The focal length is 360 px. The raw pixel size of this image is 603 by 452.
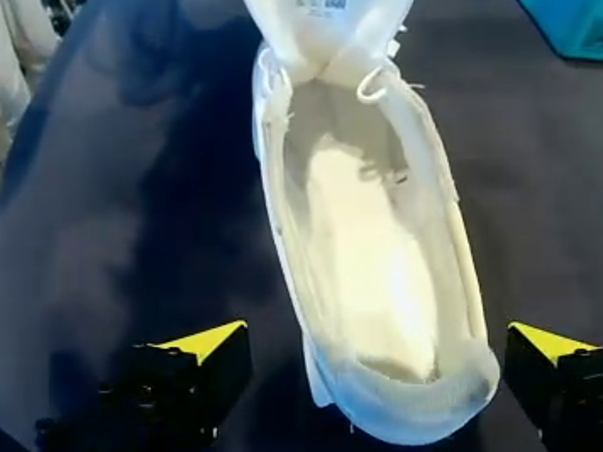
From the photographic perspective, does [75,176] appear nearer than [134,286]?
No

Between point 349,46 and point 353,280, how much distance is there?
12.9 cm

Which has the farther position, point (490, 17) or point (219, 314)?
point (490, 17)

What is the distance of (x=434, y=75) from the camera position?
10.59 inches

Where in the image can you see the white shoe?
(356, 224)

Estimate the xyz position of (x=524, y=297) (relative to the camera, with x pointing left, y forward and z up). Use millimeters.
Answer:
(-139, 192, -49)

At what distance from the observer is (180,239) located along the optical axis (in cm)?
24.6

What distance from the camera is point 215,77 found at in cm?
30.4

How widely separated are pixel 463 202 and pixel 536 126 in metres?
0.104

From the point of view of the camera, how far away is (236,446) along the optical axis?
0.189 meters

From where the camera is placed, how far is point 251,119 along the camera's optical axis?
276 mm

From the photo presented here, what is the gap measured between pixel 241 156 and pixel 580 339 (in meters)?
0.274

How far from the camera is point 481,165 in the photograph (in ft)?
0.757

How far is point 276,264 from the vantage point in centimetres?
22.8

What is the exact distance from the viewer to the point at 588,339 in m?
0.171

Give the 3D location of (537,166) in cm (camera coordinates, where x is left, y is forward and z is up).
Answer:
(-17.6, 22.3, 4.3)

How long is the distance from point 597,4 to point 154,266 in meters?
0.431
